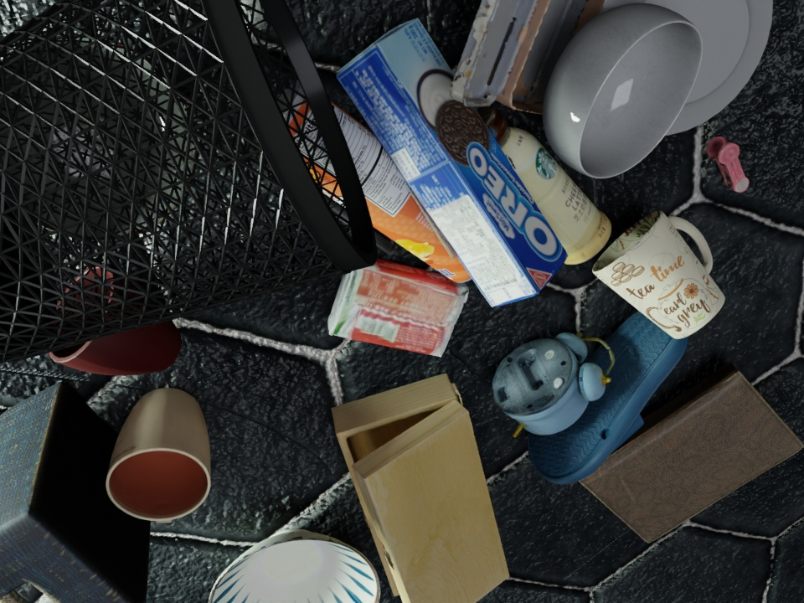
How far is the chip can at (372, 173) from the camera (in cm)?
63.4
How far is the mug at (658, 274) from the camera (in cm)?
71.2
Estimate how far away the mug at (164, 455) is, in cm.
69.9
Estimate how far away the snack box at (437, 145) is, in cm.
60.1
